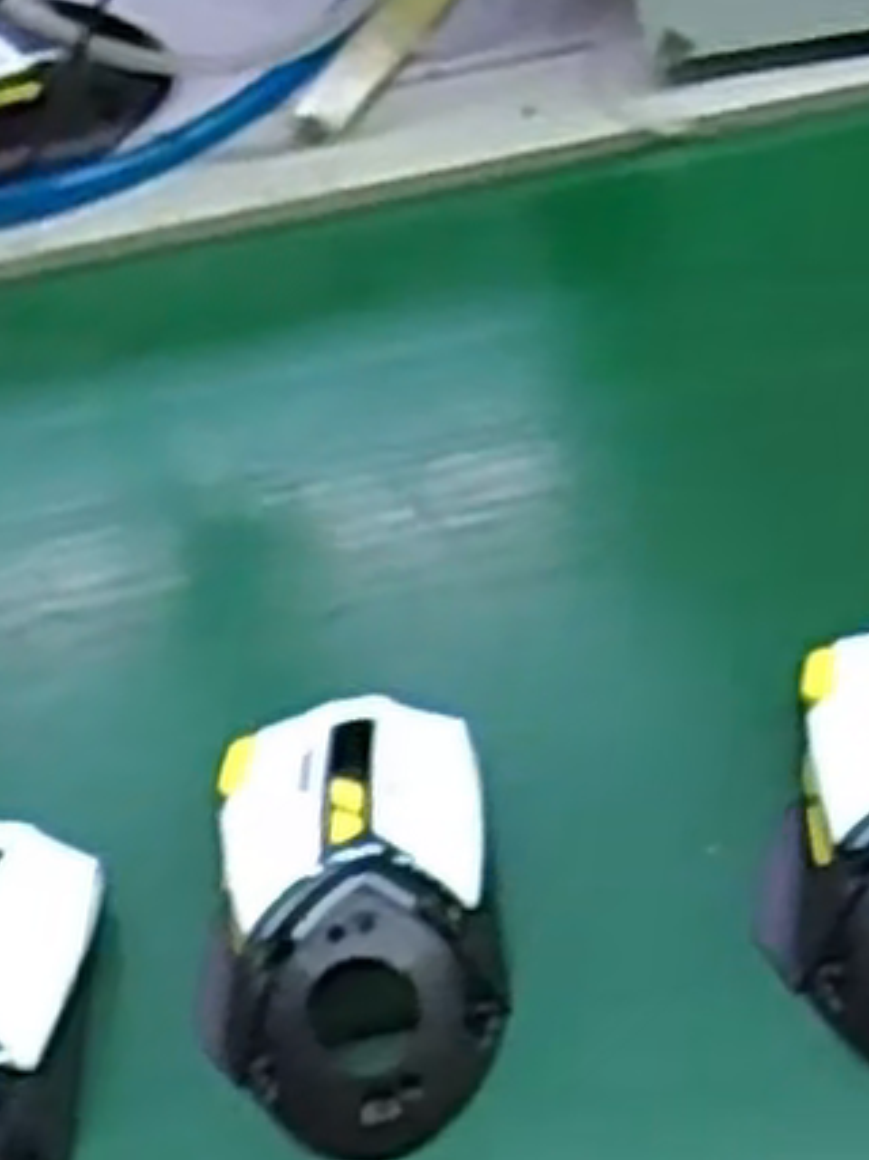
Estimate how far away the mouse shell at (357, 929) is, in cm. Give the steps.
Edges: (357, 695), (357, 1159)
Actual size ≈ 11.3 cm
Apparent size = 1159 - 695 = 464 px
Focal length ≈ 2010 px
Depth = focal length × actual size / apparent size = 2010 × 11.3 / 464 = 49.0 cm
